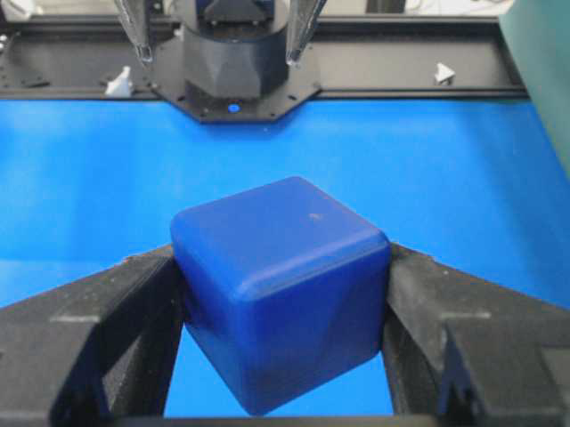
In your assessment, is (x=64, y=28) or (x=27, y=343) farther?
(x=64, y=28)

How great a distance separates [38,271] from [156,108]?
0.759 feet

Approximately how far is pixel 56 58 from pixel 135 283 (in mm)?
673

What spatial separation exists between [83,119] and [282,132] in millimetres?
216

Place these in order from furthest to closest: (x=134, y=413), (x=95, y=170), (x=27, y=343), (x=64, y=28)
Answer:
(x=64, y=28)
(x=95, y=170)
(x=134, y=413)
(x=27, y=343)

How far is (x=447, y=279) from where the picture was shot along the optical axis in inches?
4.44

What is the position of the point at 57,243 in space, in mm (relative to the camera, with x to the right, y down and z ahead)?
(-202, 20, 523)

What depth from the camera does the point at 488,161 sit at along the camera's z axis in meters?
0.616

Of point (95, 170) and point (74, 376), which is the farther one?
point (95, 170)

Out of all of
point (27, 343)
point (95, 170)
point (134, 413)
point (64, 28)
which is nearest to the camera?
point (27, 343)

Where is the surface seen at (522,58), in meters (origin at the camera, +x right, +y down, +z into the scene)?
(0.290, -0.196, 0.695)

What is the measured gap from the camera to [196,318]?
139mm

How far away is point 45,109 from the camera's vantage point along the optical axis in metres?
0.632

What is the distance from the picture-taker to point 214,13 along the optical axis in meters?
0.601

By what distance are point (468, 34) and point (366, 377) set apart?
1.648 ft

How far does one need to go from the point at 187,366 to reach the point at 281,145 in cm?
26.4

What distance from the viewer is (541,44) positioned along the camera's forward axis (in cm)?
66.4

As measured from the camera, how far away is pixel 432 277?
115mm

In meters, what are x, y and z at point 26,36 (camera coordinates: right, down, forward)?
(-0.320, -0.233, 0.725)

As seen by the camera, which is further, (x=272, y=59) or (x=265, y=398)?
(x=272, y=59)

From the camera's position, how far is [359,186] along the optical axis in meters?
0.589

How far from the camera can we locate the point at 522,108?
2.195 feet

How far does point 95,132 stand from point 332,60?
0.295 metres
